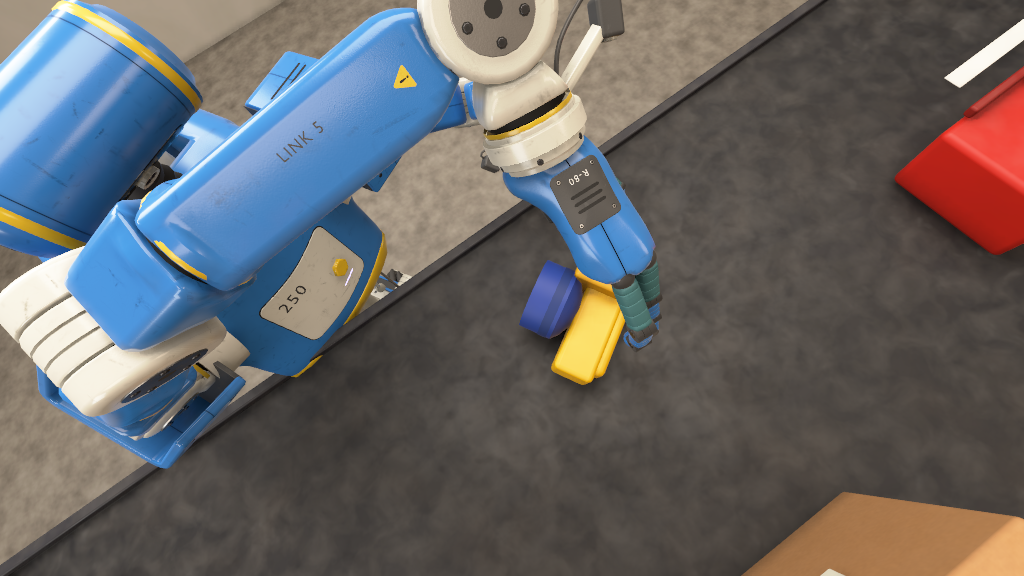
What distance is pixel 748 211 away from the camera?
2.506 ft

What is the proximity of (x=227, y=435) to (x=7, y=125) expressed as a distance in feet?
1.875

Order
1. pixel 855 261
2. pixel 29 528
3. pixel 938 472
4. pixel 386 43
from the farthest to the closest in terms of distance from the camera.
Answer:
pixel 29 528, pixel 855 261, pixel 938 472, pixel 386 43

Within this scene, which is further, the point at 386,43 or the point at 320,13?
the point at 320,13

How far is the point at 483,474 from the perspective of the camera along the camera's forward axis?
2.245 ft

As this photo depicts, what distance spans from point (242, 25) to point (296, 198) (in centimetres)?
286.6

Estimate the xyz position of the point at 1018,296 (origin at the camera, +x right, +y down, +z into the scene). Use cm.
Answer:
(73.2, 1.2, 66.0)

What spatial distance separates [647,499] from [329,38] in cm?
252.4

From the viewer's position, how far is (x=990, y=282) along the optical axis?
67.2 cm

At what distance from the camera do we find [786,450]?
0.637 meters

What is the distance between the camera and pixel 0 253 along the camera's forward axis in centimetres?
212.7

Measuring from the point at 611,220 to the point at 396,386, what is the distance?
1.850ft

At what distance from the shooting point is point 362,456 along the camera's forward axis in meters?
0.720

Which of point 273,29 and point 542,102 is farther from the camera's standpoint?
point 273,29

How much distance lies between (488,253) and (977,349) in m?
0.733

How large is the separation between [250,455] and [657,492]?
641 mm

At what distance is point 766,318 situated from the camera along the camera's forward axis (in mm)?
701

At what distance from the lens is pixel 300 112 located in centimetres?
22.9

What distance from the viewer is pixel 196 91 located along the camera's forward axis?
0.427 m

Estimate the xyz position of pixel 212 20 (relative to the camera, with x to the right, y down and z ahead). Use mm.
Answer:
(-1524, -1361, 2323)

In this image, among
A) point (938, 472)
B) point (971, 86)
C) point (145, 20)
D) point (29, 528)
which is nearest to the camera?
point (938, 472)

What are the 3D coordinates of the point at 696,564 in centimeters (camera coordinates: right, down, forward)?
(24.5, 36.8, 60.7)

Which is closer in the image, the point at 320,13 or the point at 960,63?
the point at 960,63
